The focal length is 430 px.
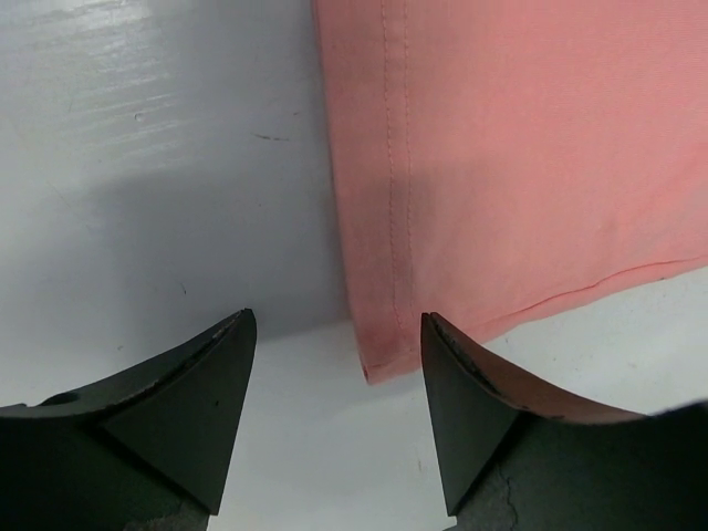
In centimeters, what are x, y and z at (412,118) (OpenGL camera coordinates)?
(1.8, 4.6, -13.2)

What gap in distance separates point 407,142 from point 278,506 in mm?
177

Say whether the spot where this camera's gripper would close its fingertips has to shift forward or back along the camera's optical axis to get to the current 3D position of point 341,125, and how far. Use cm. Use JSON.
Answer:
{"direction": "back", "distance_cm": 2.2}

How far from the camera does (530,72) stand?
13.5cm

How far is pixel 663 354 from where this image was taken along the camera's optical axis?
233 mm

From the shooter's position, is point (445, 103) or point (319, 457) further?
point (319, 457)

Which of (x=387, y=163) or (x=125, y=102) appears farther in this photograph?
(x=387, y=163)

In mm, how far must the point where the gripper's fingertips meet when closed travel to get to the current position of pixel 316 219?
35

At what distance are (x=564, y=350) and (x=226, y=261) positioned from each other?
0.540 feet

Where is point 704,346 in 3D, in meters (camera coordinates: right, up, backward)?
(0.198, -0.044, -0.240)

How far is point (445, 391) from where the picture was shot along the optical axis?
0.371ft

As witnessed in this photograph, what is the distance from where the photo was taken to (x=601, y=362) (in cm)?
22.1

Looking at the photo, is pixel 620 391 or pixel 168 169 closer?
pixel 168 169

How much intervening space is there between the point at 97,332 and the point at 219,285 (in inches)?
1.63

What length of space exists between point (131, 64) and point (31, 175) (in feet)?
0.130

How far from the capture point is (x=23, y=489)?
52 mm

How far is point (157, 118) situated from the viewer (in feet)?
0.374

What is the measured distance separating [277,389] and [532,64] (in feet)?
0.477

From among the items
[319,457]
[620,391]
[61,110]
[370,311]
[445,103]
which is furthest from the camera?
[620,391]

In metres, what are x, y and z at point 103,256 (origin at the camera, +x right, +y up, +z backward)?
(-0.074, 0.004, -0.127)

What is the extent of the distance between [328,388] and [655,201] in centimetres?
15.5

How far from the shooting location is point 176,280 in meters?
0.137

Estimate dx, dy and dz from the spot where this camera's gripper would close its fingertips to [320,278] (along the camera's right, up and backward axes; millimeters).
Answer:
(-5, 14, -2)

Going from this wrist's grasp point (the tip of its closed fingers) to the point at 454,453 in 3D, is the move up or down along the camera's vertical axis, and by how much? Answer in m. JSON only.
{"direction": "down", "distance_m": 0.027}

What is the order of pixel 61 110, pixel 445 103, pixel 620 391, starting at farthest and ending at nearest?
pixel 620 391 > pixel 445 103 > pixel 61 110

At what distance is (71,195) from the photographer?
117 mm

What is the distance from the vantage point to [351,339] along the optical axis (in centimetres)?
16.8
